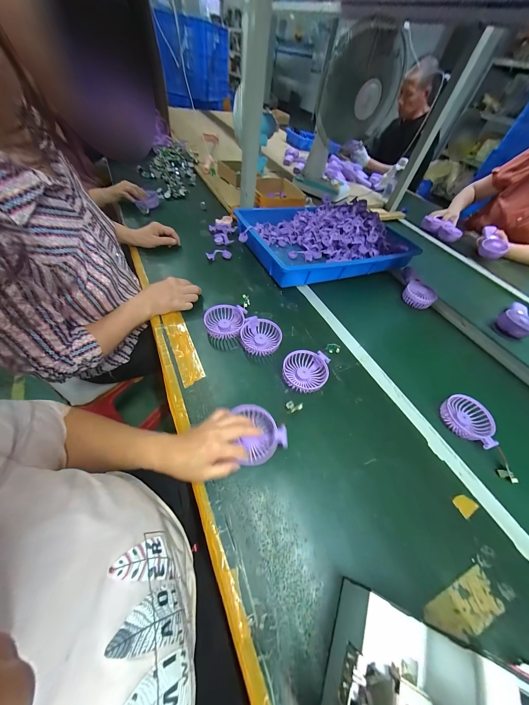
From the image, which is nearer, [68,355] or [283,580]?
[283,580]

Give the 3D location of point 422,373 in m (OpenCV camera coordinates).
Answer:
(0.539, 0.072, 0.786)

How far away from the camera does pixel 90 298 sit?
16.90 inches

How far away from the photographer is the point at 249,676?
0.810ft

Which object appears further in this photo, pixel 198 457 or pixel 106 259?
pixel 106 259

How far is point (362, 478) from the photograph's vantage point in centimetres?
37.6

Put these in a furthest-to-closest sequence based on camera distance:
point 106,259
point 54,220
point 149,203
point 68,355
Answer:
point 149,203
point 106,259
point 68,355
point 54,220

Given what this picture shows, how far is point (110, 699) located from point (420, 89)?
2.173 meters

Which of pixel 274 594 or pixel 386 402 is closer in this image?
pixel 274 594

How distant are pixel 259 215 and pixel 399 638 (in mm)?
947

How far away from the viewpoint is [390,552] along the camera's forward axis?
31.9 centimetres

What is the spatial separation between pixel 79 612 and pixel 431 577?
0.401 metres

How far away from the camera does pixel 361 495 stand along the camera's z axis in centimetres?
36.2

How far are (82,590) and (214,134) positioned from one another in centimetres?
180.8

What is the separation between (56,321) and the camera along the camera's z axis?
37.2cm

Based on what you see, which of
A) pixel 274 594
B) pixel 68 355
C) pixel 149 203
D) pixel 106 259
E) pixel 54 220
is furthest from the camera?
pixel 149 203

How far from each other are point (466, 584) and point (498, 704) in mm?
187

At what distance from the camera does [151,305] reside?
517 millimetres

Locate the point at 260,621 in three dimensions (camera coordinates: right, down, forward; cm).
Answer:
(-0.5, 31.9, 27.3)

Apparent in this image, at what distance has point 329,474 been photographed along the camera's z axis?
37.8cm

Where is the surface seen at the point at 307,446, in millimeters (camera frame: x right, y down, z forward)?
(75, 165, 403)

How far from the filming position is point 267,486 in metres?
0.359

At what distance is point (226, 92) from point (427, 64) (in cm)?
147.4
